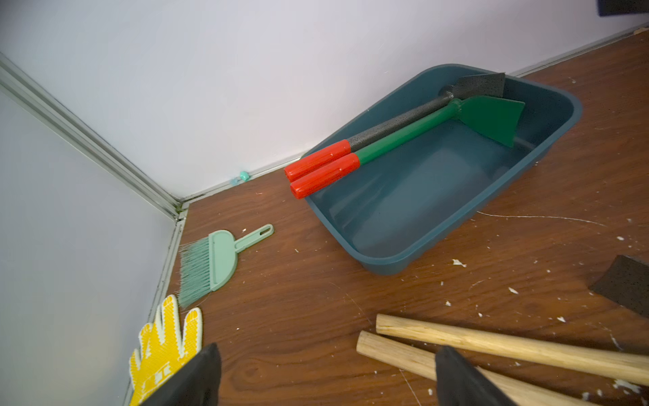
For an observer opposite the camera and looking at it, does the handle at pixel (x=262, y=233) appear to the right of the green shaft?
Yes

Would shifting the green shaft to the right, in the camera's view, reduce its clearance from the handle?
No

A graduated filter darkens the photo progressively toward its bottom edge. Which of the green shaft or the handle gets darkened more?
The handle

